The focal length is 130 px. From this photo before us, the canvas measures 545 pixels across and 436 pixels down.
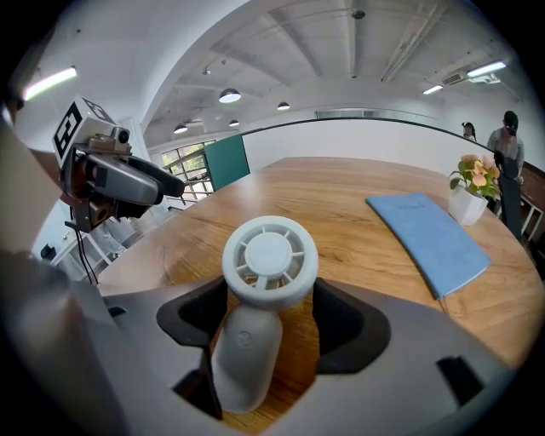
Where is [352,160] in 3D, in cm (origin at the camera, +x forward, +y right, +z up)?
(58.3, 41.3, 28.5)

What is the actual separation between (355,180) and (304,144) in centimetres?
53.2

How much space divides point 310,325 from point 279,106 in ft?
20.288

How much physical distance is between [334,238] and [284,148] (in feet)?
2.653

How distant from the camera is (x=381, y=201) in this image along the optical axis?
21.0 centimetres

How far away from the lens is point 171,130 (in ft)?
13.444

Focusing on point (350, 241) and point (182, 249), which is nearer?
point (350, 241)

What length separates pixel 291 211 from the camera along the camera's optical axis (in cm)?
24.0

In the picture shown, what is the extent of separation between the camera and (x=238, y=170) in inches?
45.26

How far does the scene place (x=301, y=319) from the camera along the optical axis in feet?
0.296

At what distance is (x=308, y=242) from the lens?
0.287 ft

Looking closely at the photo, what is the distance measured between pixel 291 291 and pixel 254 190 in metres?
0.327

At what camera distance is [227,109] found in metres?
5.041

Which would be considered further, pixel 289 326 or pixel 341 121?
pixel 341 121

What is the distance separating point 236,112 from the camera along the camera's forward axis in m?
5.350

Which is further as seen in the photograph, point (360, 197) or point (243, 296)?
point (360, 197)

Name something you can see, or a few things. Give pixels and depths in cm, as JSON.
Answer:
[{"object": "fan", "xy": [268, 255], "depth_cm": 8.5}]

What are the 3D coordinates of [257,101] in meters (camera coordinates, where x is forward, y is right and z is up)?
(5.042, -0.801, 5.511)
